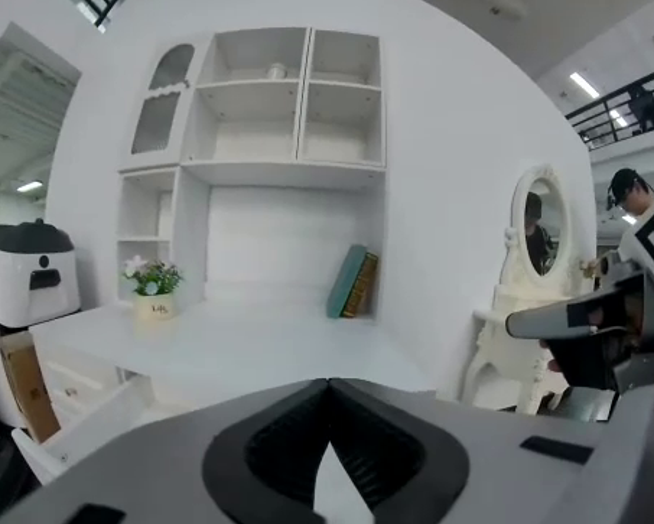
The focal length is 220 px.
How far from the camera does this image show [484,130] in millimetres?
941

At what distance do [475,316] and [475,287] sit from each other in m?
0.150

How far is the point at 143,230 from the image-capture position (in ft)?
2.505

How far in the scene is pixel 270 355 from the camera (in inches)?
17.16

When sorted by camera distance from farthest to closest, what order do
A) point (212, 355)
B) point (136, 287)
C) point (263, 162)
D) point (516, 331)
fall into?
1. point (263, 162)
2. point (136, 287)
3. point (212, 355)
4. point (516, 331)

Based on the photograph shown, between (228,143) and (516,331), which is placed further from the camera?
(228,143)

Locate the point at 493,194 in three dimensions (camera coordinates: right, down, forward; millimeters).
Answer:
(860, -364, 952)

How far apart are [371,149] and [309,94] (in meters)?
0.311

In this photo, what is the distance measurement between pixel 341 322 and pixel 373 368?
0.282m

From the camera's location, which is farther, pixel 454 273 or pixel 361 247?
pixel 454 273

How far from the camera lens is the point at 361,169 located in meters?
0.668

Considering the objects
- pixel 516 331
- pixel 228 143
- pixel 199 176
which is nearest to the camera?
pixel 516 331

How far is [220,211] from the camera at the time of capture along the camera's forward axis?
2.901 ft

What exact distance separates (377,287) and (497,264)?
0.776m

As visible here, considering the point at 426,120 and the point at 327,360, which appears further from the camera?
the point at 426,120

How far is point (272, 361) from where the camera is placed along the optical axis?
411mm

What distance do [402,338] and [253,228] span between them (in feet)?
2.711

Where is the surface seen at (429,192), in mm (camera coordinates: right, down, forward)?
(469, -323, 929)

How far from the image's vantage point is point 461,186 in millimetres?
938

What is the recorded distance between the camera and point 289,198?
2.941 feet

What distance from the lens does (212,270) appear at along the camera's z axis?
892 millimetres

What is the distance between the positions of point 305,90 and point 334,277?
71.9 centimetres

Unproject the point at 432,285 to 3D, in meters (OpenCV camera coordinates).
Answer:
(0.486, 0.104, 0.942)
